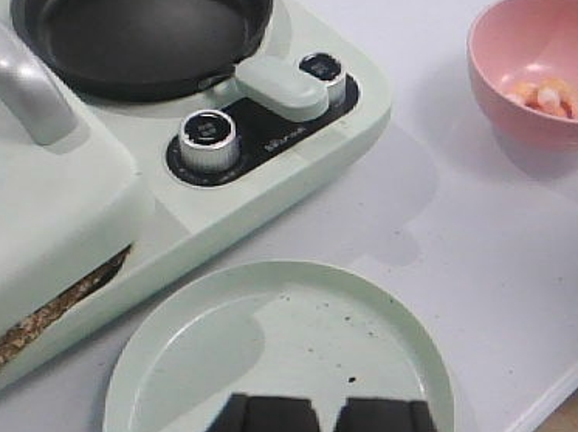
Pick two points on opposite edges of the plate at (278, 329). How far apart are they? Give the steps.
True size: about 18.1 cm
Edges: (107, 398), (432, 340)
Apparent size = sqrt((432 - 107)^2 + (398 - 340)^2) = 330 px
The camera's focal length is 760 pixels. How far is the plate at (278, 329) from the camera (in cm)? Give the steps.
Distance from the camera = focal length * true size / apparent size = 760 * 18.1 / 330 = 41.7 cm
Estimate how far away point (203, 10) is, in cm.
52.8
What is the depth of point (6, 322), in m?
0.356
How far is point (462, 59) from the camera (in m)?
0.596
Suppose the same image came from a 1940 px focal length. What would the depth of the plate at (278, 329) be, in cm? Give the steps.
Distance from the camera = focal length * true size / apparent size = 1940 * 18.1 / 330 = 106.4 cm
